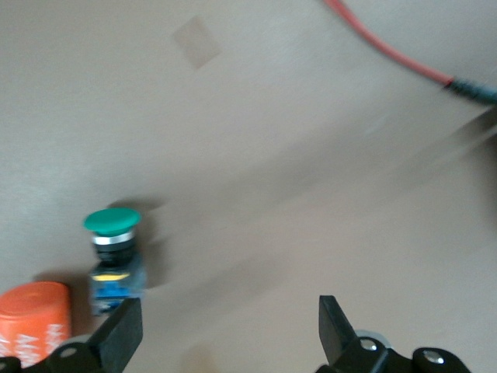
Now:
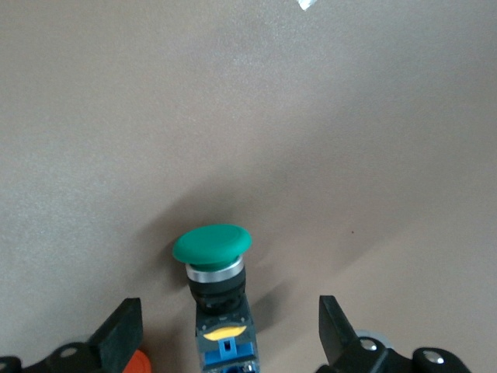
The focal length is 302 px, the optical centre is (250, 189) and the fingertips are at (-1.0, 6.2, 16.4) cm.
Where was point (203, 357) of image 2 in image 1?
[95, 292]
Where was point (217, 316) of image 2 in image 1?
[110, 266]
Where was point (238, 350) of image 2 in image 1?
[121, 291]
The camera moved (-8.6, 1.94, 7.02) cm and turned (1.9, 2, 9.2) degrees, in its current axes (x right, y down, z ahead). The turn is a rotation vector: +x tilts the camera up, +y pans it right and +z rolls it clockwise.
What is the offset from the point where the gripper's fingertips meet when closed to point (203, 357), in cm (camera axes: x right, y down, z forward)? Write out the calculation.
Same point in image 1: (95, 292)
Lens distortion: small
Without the rotation = (95, 292) rotated by (-1.9, -2, -9.2) degrees = (99, 330)
Parallax in x = 99 - 203 = -104 px
Pixels from centre = 99 - 250 = -151 px
Depth = (focal length * move right - pixels from centre * move ahead) / parallax = (302 * (-8.6) - (-151) * 7.02) / (-104) = (-2597.2 - (-1060.02)) / (-104) = -1537.18 / (-104) = 14.8 cm
Right of the camera = (x - centre x) * depth / focal length = (203 - 250) * 14.8 / 302 = -2.3 cm
Down from the camera = (y - centre y) * depth / focal length = (357 - 189) * 14.8 / 302 = 8.2 cm
From the fingertips = (right, down, depth) - fingertips = (-2.3, 8.2, 14.8) - (-1.0, 6.2, 16.4) = (-1.3, 2.0, -1.6) cm
Would closing now pinch that exact spot? no
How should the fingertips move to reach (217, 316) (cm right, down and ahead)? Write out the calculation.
Same point in image 1: (110, 266)
Lens distortion: small
Without the rotation = (110, 266) rotated by (-1.9, -2, -9.2) degrees = (111, 301)
Parallax in x = 111 - 217 = -106 px
Pixels from centre = 111 - 250 = -139 px
Depth = (focal length * move right - pixels from centre * move ahead) / parallax = (302 * (-8.6) - (-139) * 7.02) / (-106) = (-2597.2 - (-975.78)) / (-106) = -1621.42 / (-106) = 15.3 cm
Right of the camera = (x - centre x) * depth / focal length = (217 - 250) * 15.3 / 302 = -1.7 cm
Down from the camera = (y - centre y) * depth / focal length = (316 - 189) * 15.3 / 302 = 6.4 cm
From the fingertips = (right, down, depth) - fingertips = (-1.7, 6.4, 15.3) - (-1.0, 6.2, 16.4) = (-0.7, 0.2, -1.1) cm
Would closing now pinch that exact spot? yes
